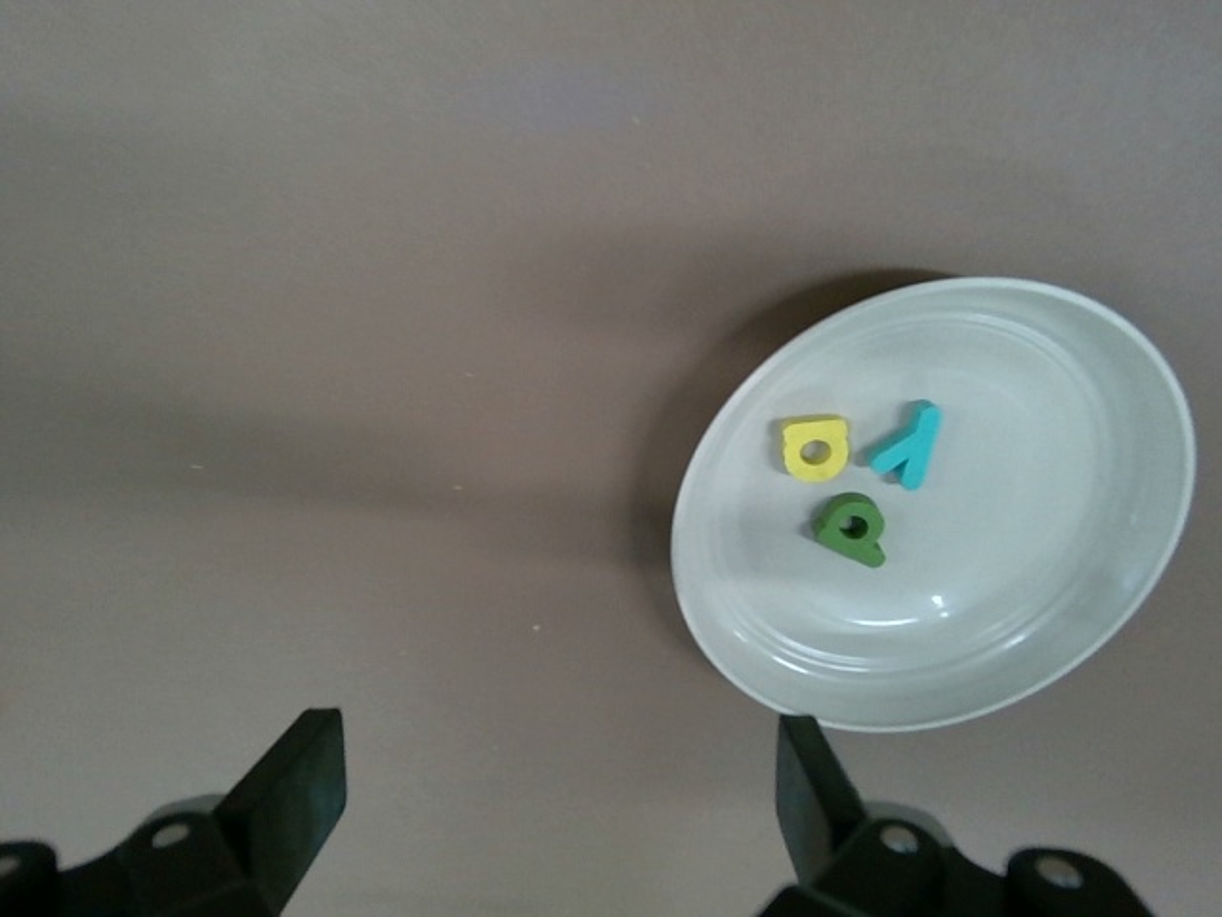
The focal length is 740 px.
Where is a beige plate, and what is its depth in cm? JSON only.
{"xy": [1070, 633], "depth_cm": 31.3}
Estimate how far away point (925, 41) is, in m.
0.23
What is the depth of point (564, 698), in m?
0.34
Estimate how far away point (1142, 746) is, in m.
0.36
